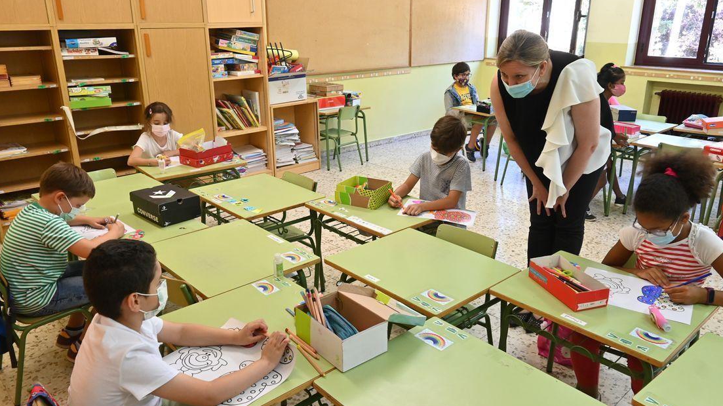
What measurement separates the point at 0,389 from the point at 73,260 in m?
0.81

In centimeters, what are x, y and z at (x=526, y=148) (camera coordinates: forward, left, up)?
(262, -84, 27)

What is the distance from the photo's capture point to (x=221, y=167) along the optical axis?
3.91 metres

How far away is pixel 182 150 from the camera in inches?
156

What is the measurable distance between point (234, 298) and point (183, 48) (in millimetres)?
3623

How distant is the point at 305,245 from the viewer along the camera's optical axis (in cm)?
362

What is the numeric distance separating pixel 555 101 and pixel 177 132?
3458mm

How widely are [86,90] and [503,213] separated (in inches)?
154

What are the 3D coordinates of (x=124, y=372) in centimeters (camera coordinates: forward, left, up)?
(141, 64, -46)

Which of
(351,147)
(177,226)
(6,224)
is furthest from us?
(351,147)

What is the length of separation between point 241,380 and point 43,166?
13.9 ft

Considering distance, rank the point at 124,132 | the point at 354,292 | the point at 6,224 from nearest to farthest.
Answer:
the point at 354,292
the point at 6,224
the point at 124,132

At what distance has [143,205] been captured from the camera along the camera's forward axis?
2.90 meters

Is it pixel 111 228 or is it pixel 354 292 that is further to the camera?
pixel 111 228

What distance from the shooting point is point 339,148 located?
6.36m

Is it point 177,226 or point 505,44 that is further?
point 177,226

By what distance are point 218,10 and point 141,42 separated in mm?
843

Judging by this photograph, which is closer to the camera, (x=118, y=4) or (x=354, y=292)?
(x=354, y=292)

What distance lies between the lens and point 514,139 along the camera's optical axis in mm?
2655

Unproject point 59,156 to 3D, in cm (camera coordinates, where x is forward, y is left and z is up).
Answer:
(477, 275, 43)

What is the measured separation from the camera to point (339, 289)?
1.82 metres

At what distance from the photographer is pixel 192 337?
1.72m

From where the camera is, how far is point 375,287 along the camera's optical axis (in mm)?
2122
